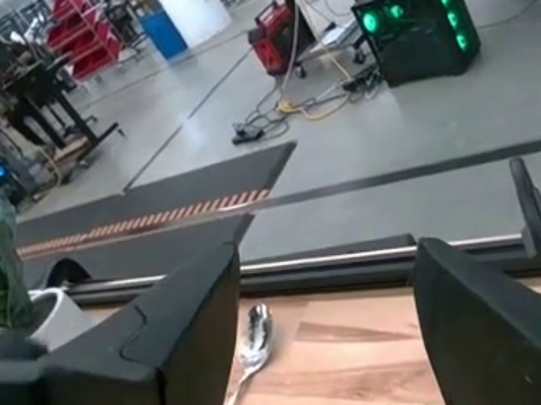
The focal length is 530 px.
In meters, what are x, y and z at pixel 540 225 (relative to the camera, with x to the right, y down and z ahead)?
(0.180, 0.015, 0.352)

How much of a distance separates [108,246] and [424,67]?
2.09 m

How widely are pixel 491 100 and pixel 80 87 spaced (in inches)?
169.36

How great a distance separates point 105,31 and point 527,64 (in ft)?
13.66

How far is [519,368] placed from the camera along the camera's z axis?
6.8 cm

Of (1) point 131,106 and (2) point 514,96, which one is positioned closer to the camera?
(2) point 514,96

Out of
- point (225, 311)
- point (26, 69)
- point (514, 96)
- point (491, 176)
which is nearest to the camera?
point (225, 311)

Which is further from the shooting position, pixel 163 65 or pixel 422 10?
pixel 163 65

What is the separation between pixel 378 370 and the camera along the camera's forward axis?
0.37 meters

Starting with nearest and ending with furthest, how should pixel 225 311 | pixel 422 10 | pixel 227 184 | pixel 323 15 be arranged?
pixel 225 311
pixel 422 10
pixel 227 184
pixel 323 15

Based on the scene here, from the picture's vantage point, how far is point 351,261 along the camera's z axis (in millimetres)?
450

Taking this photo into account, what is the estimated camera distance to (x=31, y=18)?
4.97m

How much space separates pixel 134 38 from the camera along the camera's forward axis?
17.710ft

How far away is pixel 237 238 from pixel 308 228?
0.43m

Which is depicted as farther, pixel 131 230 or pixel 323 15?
pixel 323 15

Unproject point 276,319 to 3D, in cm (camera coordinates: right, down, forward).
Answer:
(0.5, 10.0, 46.5)

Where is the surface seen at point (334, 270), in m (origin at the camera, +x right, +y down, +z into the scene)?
(0.054, 0.056, 0.446)

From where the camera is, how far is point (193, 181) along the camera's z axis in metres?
3.43

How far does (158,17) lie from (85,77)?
97.5 centimetres

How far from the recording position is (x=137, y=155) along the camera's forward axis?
4.49 m

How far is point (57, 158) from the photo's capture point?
5.15 metres

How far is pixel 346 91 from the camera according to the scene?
3.28 metres

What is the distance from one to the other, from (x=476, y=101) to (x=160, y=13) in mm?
4015
